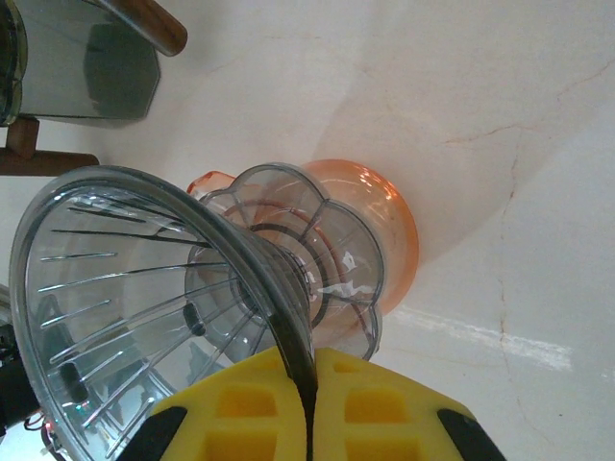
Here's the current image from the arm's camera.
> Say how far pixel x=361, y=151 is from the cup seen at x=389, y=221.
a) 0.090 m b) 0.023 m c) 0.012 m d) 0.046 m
d
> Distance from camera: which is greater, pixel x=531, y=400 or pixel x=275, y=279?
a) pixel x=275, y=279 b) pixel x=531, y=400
b
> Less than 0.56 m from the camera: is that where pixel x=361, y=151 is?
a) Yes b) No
a
